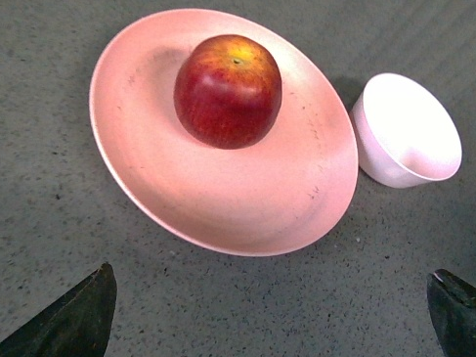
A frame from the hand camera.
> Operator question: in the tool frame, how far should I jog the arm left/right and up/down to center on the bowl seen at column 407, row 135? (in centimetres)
17.5 centimetres to the right; 7.7 centimetres down.
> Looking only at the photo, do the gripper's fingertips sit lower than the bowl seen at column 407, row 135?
Yes.
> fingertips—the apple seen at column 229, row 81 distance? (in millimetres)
187 millimetres.
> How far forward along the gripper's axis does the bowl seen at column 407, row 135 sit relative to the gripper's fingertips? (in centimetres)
31.2 centimetres.
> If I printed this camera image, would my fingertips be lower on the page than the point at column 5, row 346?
No.
